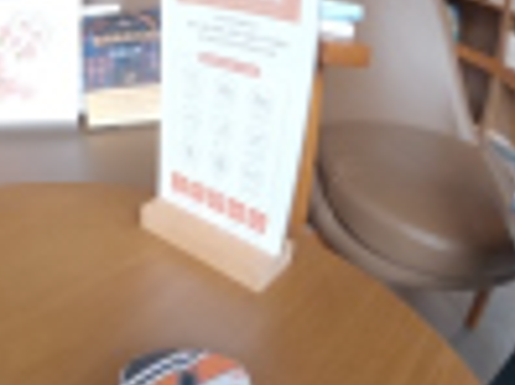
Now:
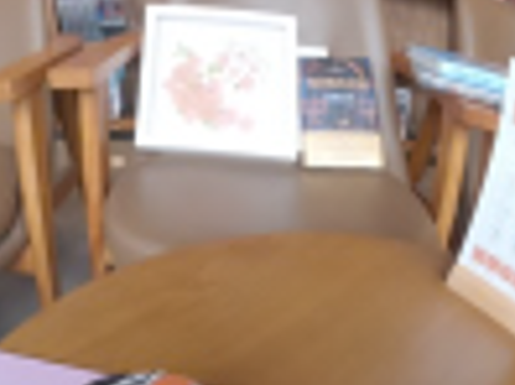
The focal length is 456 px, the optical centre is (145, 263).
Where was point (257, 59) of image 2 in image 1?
[40, 26]
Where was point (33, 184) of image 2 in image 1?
out of view
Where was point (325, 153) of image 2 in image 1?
[108, 111]
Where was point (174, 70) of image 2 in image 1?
out of view
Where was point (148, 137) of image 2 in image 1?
out of view
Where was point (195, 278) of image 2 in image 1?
out of view
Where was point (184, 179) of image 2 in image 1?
out of view
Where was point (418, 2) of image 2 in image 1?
out of view
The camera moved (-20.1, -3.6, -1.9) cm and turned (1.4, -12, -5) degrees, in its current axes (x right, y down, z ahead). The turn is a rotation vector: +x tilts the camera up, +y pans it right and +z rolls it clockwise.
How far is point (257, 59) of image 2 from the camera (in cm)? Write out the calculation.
In image 1: (40, 26)
Lens distortion: too large to triangulate
Estimated depth ≈ 75.3 cm
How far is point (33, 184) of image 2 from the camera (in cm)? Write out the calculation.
In image 1: out of view, so can't triangulate
Estimated depth ≈ 70.8 cm
